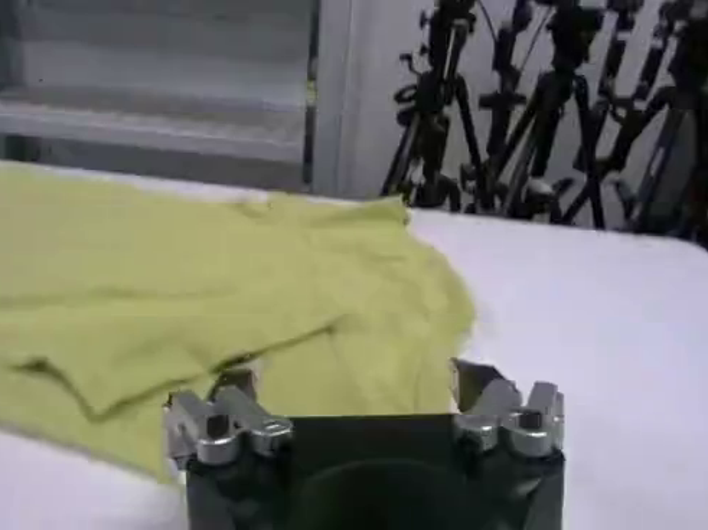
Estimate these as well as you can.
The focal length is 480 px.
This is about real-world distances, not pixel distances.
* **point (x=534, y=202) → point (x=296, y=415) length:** 40.2 inches.
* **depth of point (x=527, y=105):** 42.3 inches.
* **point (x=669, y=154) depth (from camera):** 40.7 inches.
